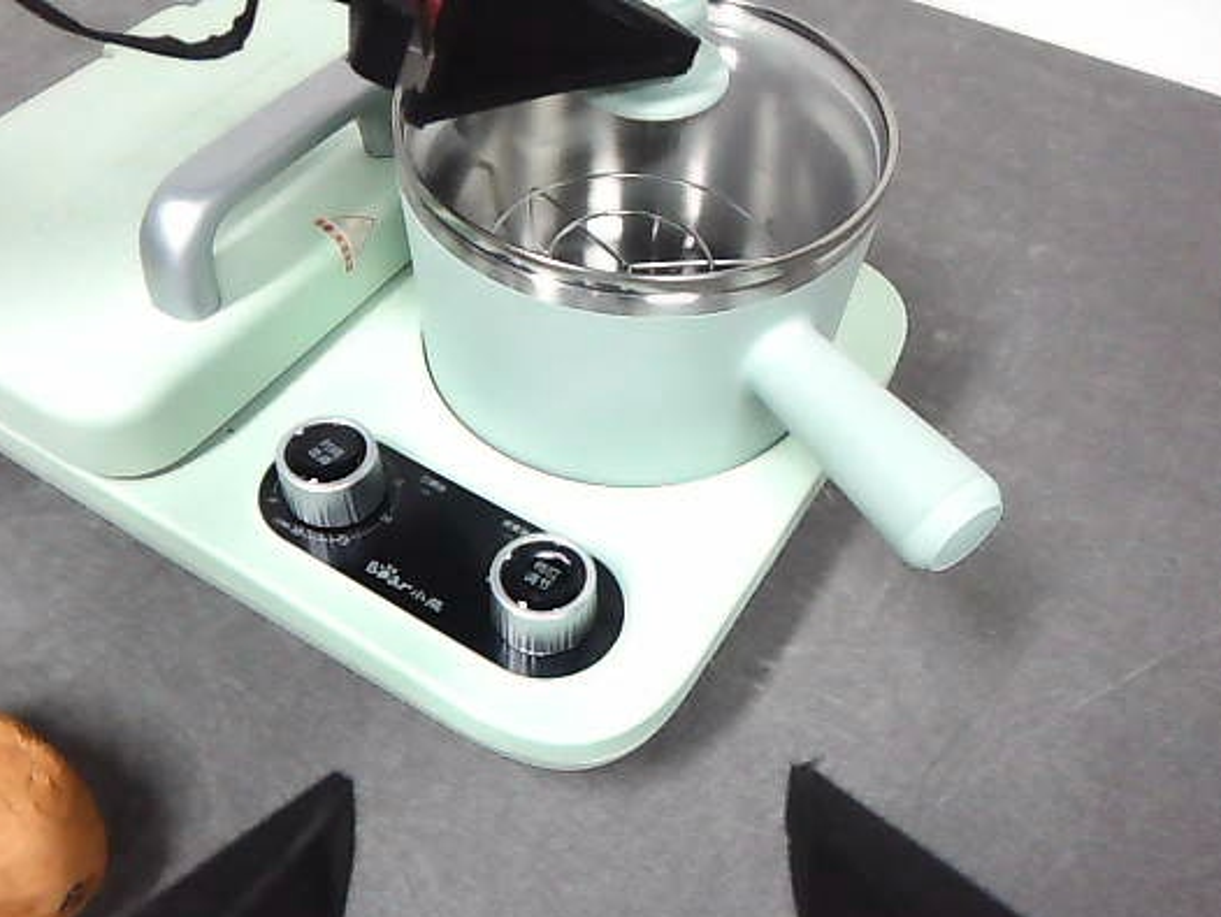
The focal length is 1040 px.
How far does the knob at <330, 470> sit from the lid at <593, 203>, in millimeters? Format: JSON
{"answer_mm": 147}
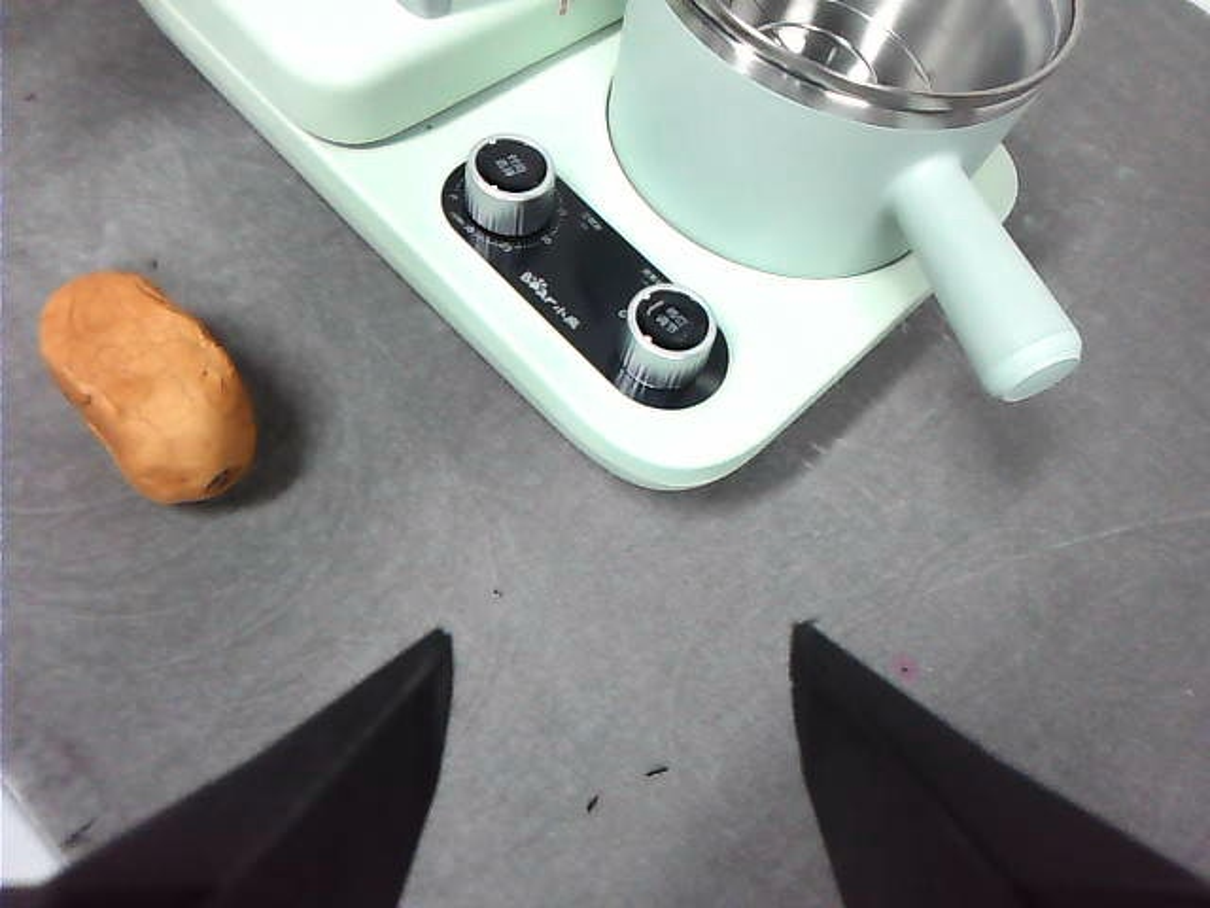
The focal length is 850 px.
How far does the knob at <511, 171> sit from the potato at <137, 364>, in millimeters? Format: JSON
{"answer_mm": 145}
